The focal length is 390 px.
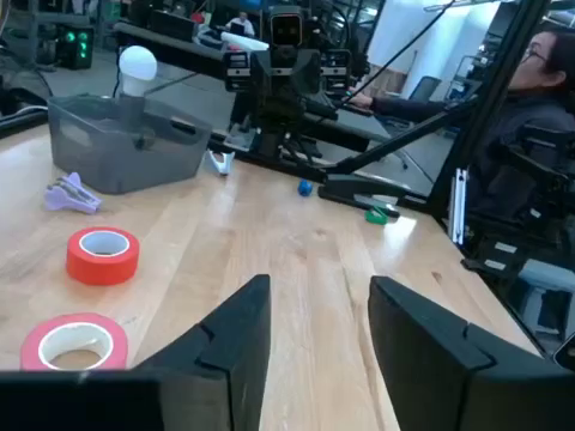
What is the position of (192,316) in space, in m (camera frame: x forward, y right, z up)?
(0.332, -0.082, -0.087)

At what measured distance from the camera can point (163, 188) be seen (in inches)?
21.20

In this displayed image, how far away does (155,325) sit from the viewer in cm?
31.1

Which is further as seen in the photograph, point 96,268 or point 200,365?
point 96,268

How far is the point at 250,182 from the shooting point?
65.5cm

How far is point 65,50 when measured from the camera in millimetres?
4030

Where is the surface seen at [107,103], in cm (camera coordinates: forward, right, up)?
(59.3, -27.9, 17.3)

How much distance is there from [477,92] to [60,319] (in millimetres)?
721

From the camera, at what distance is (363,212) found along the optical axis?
687 millimetres

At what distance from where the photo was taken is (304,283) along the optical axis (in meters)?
0.431

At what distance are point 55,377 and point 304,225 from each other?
53.2 cm

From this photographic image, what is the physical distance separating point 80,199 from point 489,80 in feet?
2.218

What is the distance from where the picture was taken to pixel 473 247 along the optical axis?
2.650ft

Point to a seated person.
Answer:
(548,108)

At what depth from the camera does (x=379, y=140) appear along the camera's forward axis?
1085 mm

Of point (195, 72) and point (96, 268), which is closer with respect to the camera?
point (96, 268)

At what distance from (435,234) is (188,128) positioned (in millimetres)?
462

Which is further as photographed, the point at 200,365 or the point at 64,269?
the point at 64,269
